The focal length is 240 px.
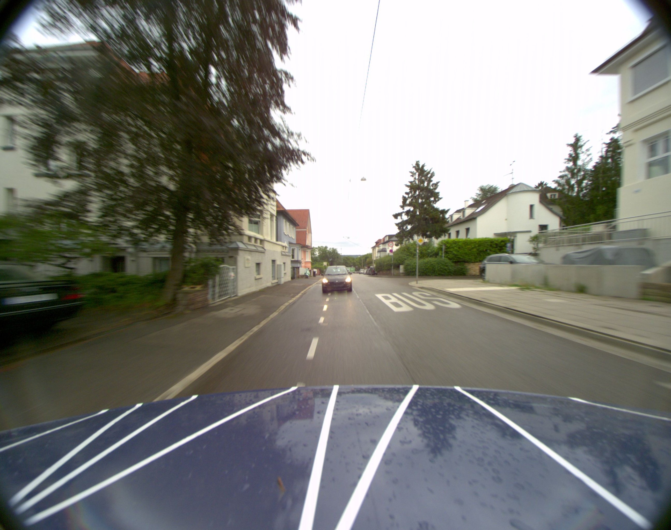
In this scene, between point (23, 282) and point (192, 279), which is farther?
point (192, 279)

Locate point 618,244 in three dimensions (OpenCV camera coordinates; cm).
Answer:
(1317, -109, 1103)

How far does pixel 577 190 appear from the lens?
3160cm

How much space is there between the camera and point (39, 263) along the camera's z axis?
5.55m

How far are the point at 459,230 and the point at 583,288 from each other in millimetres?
25602

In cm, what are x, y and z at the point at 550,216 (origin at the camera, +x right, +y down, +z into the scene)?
(2484, -587, 2740)

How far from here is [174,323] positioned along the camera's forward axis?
6169mm

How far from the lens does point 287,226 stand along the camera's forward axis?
29.2 m

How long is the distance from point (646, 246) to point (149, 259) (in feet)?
65.5

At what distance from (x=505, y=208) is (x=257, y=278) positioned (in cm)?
2901

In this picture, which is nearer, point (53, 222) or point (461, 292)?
point (53, 222)

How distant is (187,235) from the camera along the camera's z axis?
25.8 feet

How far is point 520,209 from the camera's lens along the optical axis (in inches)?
1022

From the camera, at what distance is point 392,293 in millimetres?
12195

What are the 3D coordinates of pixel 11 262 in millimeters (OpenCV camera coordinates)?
(-7297, -123, 5285)

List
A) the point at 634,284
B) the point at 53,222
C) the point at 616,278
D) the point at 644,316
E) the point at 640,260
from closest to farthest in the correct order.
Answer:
the point at 53,222, the point at 644,316, the point at 634,284, the point at 616,278, the point at 640,260

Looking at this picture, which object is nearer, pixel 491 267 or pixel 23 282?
pixel 23 282

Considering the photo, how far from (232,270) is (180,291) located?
2.61m

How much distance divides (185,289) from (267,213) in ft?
28.0

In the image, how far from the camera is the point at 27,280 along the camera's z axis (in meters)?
4.51

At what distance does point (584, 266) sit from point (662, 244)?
237cm

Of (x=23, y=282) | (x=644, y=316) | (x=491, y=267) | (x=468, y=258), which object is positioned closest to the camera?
(x=23, y=282)

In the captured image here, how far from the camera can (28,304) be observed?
12.8 feet
